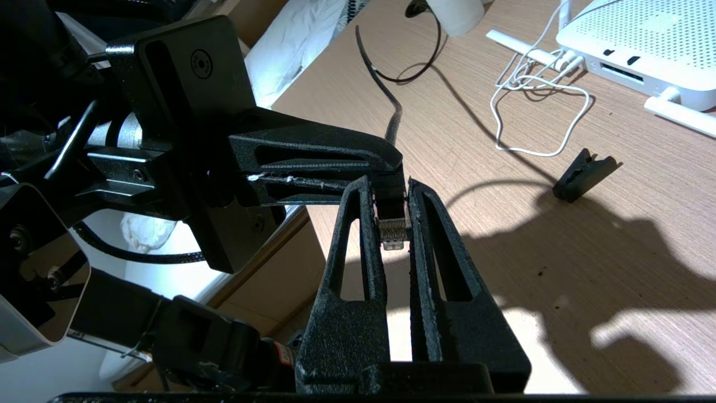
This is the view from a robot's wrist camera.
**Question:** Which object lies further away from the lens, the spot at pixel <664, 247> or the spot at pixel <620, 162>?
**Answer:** the spot at pixel <620, 162>

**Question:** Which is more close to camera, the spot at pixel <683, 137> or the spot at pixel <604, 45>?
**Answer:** the spot at pixel <683, 137>

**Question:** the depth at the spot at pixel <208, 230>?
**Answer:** about 15.8 cm

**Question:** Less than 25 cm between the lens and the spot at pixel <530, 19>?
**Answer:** no

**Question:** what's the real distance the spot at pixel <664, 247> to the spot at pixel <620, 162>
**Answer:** about 9.7 cm

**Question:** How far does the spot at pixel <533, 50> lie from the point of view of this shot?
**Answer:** about 48.7 cm

